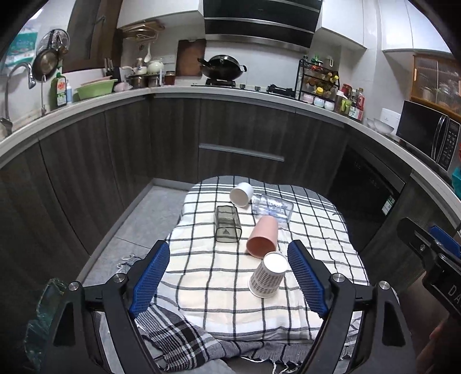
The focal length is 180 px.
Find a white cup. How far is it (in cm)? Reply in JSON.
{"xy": [241, 194], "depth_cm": 56.2}
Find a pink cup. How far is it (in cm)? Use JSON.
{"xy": [263, 236], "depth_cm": 39.2}
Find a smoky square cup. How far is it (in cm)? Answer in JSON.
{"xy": [227, 224], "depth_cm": 50.5}
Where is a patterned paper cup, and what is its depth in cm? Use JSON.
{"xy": [268, 274], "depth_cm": 29.9}
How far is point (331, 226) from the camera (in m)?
0.54
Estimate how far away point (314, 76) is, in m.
1.07
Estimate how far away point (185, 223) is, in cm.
49.5
